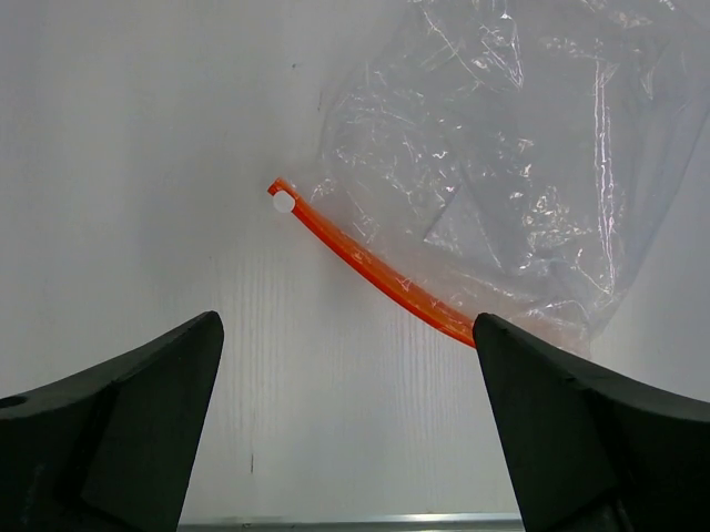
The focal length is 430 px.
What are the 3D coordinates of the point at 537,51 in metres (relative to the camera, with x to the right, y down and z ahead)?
(0.136, -0.164, 0.321)

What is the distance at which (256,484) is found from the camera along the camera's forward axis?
0.33 metres

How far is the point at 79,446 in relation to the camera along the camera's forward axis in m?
0.07

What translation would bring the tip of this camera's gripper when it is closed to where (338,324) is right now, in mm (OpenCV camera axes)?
(-11, 21, 175)

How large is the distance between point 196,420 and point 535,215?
28.2 centimetres

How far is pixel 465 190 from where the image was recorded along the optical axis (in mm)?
323

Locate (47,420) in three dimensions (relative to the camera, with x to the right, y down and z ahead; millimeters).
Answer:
(-47, 23, 64)

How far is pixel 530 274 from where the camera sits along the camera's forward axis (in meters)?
0.33

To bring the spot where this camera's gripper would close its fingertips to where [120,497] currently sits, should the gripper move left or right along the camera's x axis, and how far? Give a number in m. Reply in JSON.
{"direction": "left", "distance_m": 0.045}

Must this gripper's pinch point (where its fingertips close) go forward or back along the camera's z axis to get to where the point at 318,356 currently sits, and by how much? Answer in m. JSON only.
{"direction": "forward", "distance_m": 0.176}

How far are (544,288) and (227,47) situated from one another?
296mm

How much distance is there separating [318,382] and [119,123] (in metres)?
0.24

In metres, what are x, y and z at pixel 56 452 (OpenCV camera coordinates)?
(-0.047, 0.028, 0.066)

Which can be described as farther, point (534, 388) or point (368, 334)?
point (368, 334)

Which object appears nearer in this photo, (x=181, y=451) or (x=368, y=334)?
(x=181, y=451)

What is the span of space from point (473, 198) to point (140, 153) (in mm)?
248

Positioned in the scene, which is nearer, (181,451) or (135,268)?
(181,451)

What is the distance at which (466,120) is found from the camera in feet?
1.05

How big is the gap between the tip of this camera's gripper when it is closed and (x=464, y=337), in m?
0.17

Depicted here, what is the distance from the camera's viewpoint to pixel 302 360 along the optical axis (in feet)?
1.06

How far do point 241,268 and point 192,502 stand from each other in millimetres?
183

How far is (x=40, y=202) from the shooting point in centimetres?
31.5

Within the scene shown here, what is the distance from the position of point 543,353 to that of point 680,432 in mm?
49

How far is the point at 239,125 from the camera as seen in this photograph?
31.7 centimetres

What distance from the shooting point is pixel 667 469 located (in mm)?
60
